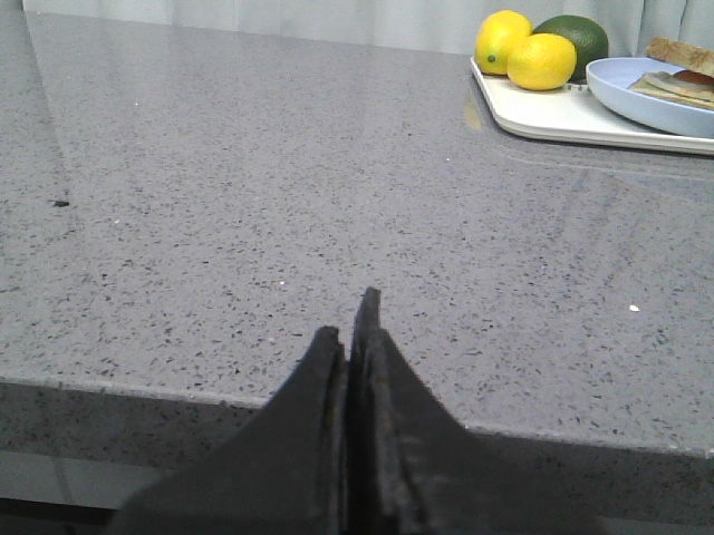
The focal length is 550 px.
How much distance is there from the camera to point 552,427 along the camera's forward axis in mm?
186

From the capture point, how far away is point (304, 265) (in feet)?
0.858

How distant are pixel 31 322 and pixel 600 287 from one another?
0.815 feet

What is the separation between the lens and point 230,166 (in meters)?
0.358

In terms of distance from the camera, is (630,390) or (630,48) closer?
(630,390)

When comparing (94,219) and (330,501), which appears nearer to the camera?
(330,501)

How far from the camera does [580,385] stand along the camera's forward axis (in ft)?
0.673

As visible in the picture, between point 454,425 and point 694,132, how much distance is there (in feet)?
1.525

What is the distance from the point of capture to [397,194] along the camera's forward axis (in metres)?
0.339

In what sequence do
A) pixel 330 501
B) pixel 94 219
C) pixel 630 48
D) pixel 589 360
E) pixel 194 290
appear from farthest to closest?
pixel 630 48 > pixel 94 219 > pixel 194 290 > pixel 589 360 > pixel 330 501

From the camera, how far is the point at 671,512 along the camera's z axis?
19.0 cm

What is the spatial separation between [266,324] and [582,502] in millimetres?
132

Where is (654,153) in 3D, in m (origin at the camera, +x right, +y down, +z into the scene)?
(0.238, -0.072, 0.443)

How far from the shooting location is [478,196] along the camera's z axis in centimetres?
34.4

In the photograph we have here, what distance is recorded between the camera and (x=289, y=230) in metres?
0.290

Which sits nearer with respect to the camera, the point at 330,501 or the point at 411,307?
the point at 330,501

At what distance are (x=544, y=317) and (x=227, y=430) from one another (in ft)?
0.461

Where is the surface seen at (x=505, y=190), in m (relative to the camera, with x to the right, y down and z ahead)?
(0.096, -0.034, 0.355)

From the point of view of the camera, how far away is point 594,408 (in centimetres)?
19.5

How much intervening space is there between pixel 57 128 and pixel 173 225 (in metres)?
0.174

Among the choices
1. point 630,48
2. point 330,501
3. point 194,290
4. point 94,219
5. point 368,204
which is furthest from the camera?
point 630,48

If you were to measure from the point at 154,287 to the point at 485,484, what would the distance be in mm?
204

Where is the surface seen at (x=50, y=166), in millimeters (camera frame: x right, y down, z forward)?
(-187, -46, 336)
